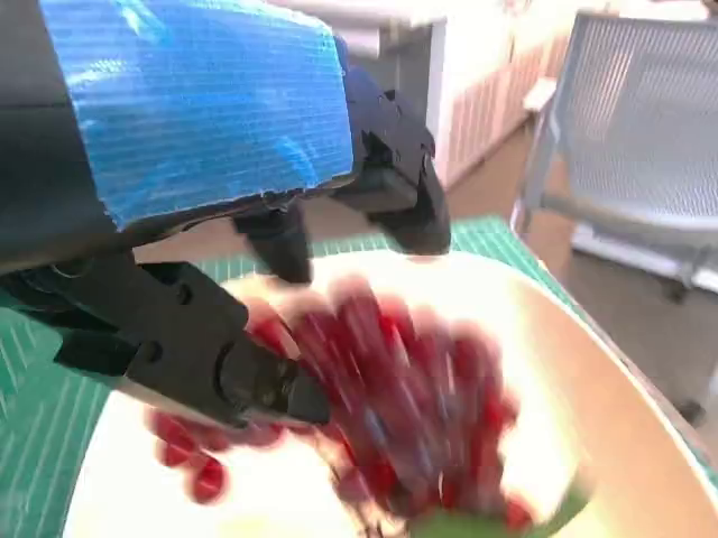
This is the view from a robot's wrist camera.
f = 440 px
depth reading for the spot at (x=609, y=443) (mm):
218
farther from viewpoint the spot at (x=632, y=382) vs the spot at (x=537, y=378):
spot at (x=537, y=378)
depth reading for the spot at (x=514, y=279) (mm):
270
